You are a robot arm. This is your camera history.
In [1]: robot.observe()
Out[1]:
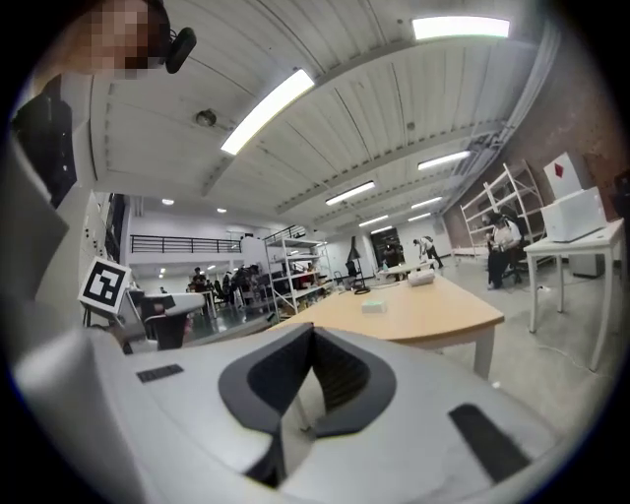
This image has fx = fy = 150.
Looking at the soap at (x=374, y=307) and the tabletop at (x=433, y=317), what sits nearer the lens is the tabletop.
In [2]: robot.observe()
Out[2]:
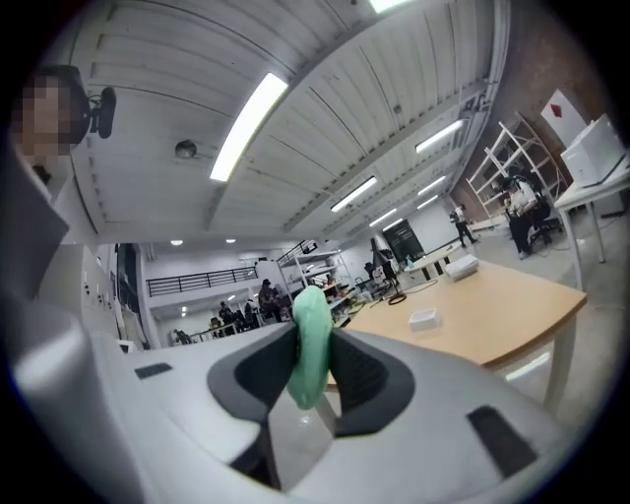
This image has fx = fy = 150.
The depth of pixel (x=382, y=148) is 8 feet.
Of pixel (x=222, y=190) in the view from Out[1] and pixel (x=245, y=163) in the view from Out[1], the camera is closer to pixel (x=245, y=163) in the view from Out[1].
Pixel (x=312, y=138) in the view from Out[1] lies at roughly 7 feet from the camera.
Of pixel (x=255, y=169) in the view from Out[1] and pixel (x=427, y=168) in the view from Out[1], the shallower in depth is pixel (x=255, y=169) in the view from Out[1].
